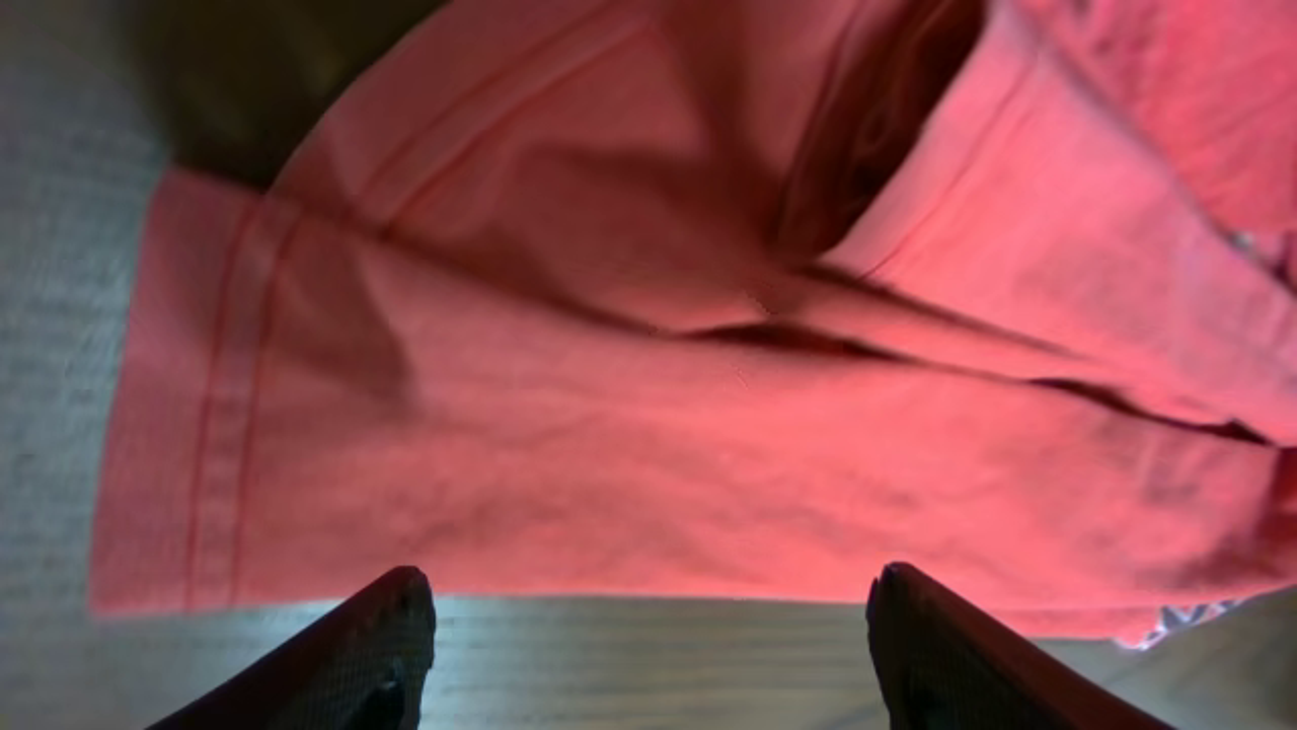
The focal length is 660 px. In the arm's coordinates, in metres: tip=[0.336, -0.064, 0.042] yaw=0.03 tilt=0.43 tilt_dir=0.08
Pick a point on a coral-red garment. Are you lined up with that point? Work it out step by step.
Coral-red garment: pixel (456, 384)
Spot straight below the gripper: (561, 453)
Error right in the image ≈ -0.018 m
Error up in the image ≈ 0.020 m
Image right, in the arm's axes = (cos(yaw), sin(yaw)) = (cos(0.03), sin(0.03)) = (1.000, 0.030)
Image up, in the arm's axes = (-sin(yaw), cos(yaw)) = (-0.030, 1.000)
Move = error right · image right + error up · image up = -0.018 · (1.000, 0.030) + 0.020 · (-0.030, 1.000) = (-0.019, 0.019) m
Goal = tip + move = (0.336, -0.064) + (-0.019, 0.019) = (0.317, -0.045) m
Length of the move = √((-0.019)² + 0.019²) = 0.027 m
Lined up (within 0.02 m)? 0.027 ≥ 0.02, so no
